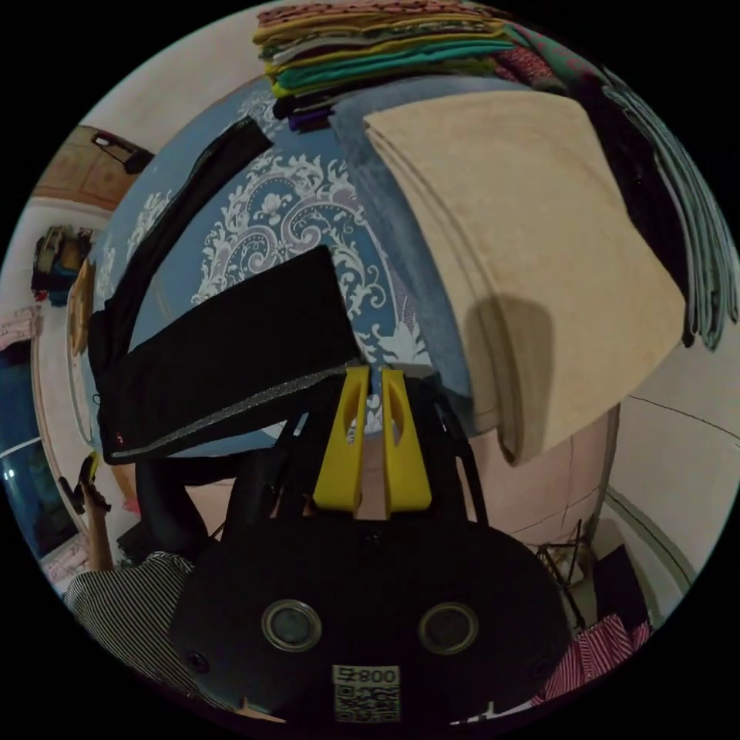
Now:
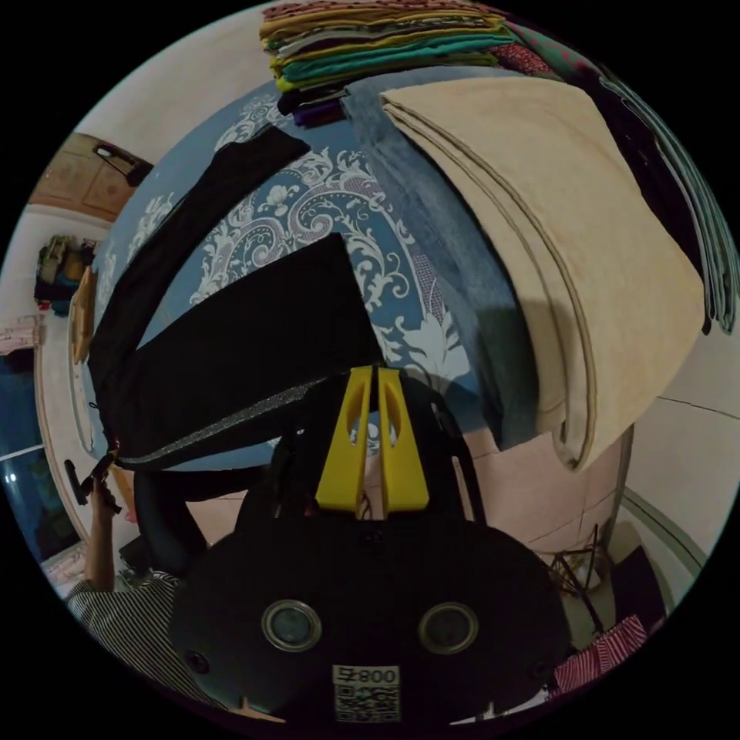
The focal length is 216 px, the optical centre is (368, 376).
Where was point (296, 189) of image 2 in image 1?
[289, 198]
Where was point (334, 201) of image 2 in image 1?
[323, 213]
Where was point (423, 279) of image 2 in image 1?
[398, 291]
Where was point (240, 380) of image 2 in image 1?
[239, 375]
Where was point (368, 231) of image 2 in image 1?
[352, 244]
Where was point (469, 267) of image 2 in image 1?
[424, 295]
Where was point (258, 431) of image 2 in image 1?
[255, 420]
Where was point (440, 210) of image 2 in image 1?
[406, 242]
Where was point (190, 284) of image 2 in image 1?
[191, 285]
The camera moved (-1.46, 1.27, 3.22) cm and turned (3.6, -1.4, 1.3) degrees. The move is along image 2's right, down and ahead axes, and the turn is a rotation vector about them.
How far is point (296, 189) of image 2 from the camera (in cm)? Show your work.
Same point in image 1: (289, 198)
Lens distortion: too large to triangulate
Estimated depth ~ 18.4 cm
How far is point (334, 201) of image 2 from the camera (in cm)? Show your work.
Same point in image 1: (323, 213)
Lens distortion: too large to triangulate
Estimated depth ~ 17.8 cm
